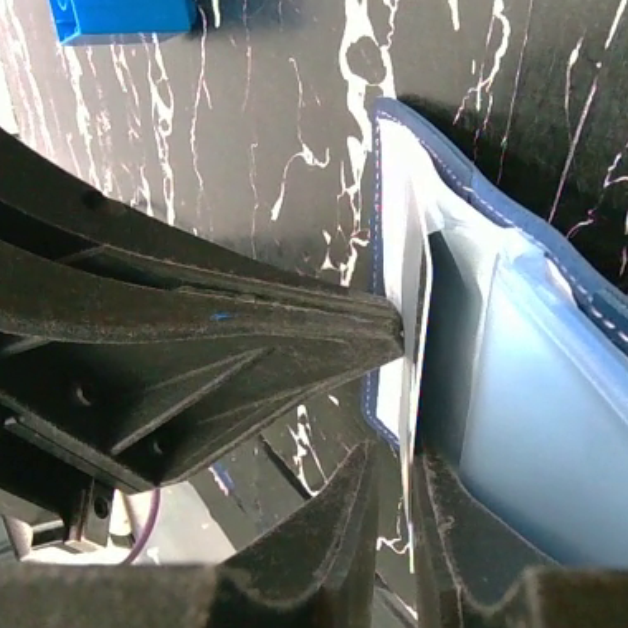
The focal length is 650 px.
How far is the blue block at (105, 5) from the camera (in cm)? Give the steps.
Actual size ≈ 5.0 cm
Edges: (50, 5), (194, 5)
Size in the image = 194 - 50 = 144 px
Distance from the camera = focal length · actual size / size in the image = 650 · 5.0 / 144 = 22.6 cm
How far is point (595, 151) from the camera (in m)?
0.12
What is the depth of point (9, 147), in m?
0.14
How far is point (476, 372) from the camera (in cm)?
13.7
